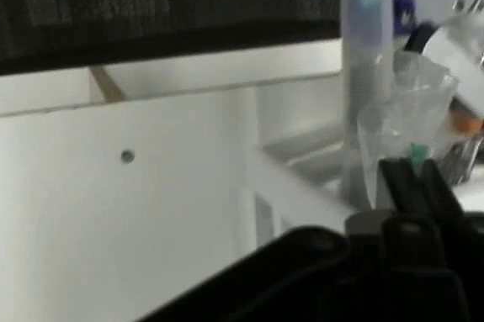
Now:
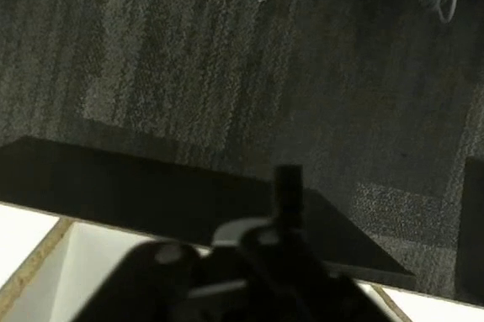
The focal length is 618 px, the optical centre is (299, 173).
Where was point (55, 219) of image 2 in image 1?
[86, 69]
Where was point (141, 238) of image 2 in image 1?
[160, 61]
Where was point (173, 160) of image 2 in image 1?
[130, 35]
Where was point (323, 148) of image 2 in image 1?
out of view
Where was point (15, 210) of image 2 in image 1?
[51, 71]
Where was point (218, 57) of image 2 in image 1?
out of view
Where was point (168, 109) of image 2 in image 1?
out of view
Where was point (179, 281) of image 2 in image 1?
on the gripper
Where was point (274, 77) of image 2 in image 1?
out of view
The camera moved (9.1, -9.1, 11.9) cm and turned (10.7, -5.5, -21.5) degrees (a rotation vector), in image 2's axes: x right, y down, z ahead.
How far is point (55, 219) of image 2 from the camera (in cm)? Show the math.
In image 1: (86, 69)
Lens distortion: small
Corrected for the turn = (86, 69) rotated by (-10.7, 5.5, 21.5) degrees = (182, 127)
Disparity in x = 182 - 55 = 127 px
Pixels from centre = 182 - 299 = -117 px
Depth = (focal length · move right - pixels from centre · move ahead) / disparity = (618 · 9.1 - (-117) · 11.9) / 127 = (5623.8 - (-1392.3)) / 127 = 7016.1 / 127 = 55.2 cm
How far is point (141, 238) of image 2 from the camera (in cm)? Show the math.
In image 1: (160, 61)
Lens distortion: small
Corrected for the turn = (160, 61) rotated by (-10.7, 5.5, 21.5) degrees = (250, 145)
Disparity in x = 250 - 141 = 109 px
Pixels from centre = 250 - 299 = -49 px
Depth = (focal length · move right - pixels from centre · move ahead) / disparity = (618 · 9.1 - (-49) · 11.9) / 109 = (5623.8 - (-583.1)) / 109 = 6206.9 / 109 = 56.9 cm
